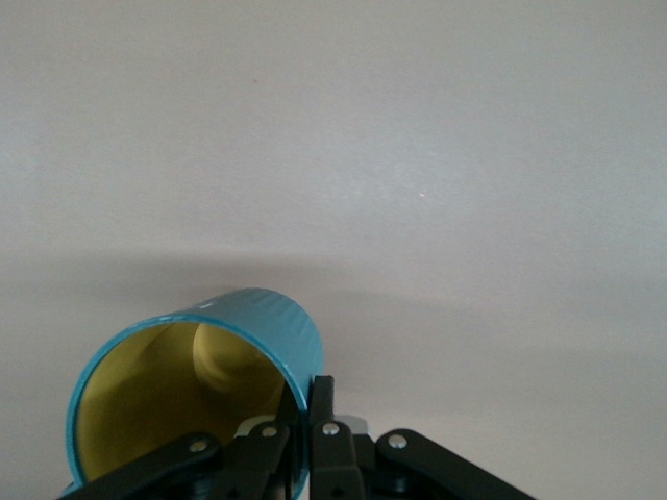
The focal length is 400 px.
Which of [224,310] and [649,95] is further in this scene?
[649,95]

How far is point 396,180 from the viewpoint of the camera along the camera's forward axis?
0.286 m

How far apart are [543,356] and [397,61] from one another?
24.1cm

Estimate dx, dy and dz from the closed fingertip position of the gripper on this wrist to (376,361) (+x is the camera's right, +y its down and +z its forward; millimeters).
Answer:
(41, 21, 131)

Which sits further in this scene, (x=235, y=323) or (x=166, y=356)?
(x=166, y=356)

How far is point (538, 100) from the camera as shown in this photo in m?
0.287

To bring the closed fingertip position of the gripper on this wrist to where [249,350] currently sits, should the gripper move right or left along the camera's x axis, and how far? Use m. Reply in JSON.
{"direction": "left", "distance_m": 0.038}

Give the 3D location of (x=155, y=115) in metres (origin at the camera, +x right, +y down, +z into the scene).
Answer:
(-0.124, -0.094, 0.275)

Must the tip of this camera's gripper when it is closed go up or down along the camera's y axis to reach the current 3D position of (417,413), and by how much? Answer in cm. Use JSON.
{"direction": "down", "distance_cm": 6.1}

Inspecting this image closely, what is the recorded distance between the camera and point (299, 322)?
0.232 m

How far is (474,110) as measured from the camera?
286 millimetres

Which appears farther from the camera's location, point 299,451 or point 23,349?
point 23,349

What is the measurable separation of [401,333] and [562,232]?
0.459 ft

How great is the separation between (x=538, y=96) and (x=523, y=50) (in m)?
0.034

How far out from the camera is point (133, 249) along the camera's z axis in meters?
0.281

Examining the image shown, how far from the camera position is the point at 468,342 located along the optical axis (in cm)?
29.8

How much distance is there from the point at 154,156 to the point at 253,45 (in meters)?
0.103

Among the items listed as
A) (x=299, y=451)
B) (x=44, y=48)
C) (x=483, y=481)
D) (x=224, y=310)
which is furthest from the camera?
(x=44, y=48)

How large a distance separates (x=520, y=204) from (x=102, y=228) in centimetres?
29.7

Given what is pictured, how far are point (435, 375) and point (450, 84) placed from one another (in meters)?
0.210

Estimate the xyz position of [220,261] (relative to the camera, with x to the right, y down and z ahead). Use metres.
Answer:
(-0.082, 0.007, 0.284)

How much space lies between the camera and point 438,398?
0.300m

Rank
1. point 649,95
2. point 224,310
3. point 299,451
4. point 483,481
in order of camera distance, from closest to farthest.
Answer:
point 483,481 < point 299,451 < point 224,310 < point 649,95

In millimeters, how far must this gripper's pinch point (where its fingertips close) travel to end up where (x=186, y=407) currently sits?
75

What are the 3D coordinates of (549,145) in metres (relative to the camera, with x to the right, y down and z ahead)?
(0.155, -0.077, 0.290)

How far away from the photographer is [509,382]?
11.87 inches

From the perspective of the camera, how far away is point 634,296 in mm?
301
